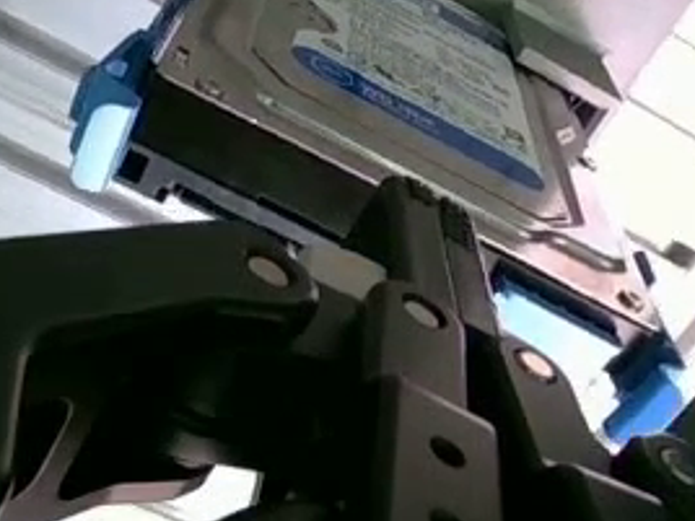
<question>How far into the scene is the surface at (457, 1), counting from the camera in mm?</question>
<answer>306 mm</answer>
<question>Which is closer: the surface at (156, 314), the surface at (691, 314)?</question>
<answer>The surface at (156, 314)</answer>
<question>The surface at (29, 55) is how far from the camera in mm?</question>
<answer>327 mm</answer>
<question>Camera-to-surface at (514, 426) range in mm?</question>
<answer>111 mm</answer>
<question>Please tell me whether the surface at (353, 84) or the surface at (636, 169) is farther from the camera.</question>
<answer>The surface at (636, 169)</answer>
